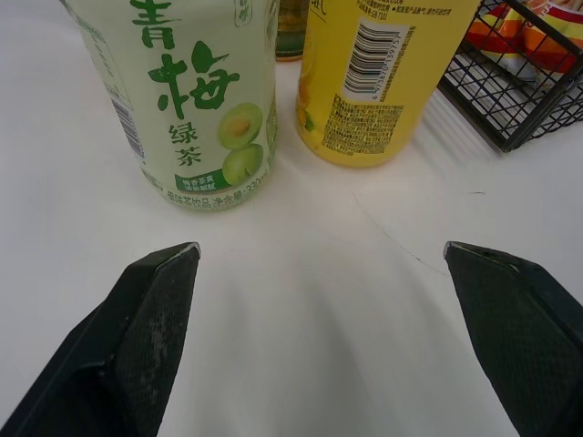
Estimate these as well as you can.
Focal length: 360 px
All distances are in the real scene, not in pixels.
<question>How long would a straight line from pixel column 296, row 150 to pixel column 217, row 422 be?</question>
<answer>12.8 cm</answer>
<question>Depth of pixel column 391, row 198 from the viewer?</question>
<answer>17.8 cm</answer>
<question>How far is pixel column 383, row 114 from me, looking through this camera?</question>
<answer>14.9 cm</answer>
